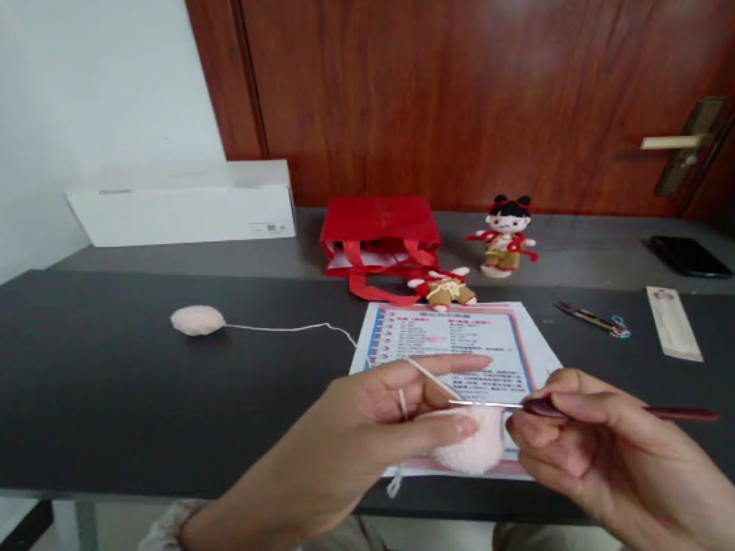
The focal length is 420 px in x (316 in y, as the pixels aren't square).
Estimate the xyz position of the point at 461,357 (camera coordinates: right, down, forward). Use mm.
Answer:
(48, 56, 211)

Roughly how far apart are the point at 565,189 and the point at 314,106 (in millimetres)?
574

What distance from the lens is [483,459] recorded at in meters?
0.188

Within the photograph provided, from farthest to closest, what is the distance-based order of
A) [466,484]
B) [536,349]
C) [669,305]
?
1. [669,305]
2. [536,349]
3. [466,484]

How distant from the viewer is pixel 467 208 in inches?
39.00

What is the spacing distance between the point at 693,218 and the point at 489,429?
1.015m

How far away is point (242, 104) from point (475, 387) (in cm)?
83.7

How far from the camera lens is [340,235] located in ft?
2.129

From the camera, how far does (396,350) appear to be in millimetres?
474

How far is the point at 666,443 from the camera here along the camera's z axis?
0.163 metres

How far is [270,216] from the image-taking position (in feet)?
2.564

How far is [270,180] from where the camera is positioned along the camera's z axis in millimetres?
801

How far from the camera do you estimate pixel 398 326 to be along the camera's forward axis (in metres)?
0.520

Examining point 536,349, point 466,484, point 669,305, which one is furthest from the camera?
point 669,305

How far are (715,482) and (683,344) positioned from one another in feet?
1.271

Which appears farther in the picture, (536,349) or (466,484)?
(536,349)

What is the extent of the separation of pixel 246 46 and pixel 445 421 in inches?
36.92

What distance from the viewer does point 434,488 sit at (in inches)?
12.04

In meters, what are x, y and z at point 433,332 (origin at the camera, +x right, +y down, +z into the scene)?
(0.081, 0.093, 0.507)

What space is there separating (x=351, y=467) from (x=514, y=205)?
53.7 centimetres

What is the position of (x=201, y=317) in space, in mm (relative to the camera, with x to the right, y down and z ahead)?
(-191, 66, 502)
